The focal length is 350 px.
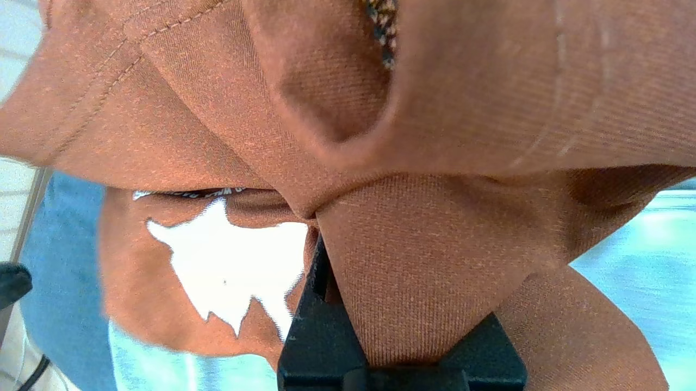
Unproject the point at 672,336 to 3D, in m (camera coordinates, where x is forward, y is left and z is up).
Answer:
(0.162, -0.150, -0.065)

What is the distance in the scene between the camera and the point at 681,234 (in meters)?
0.156

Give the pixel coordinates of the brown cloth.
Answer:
[435,245]

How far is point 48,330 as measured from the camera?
11.86 inches

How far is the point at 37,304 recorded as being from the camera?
309mm

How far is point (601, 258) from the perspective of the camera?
6.52 inches

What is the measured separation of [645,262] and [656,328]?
1.28 inches

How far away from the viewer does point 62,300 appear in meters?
0.288

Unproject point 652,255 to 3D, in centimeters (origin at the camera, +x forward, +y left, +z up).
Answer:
(16.0, -14.0, -2.7)

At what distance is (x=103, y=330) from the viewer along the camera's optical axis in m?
0.261

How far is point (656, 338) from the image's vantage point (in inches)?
6.44

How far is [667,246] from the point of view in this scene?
0.520ft

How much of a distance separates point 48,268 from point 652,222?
423 mm
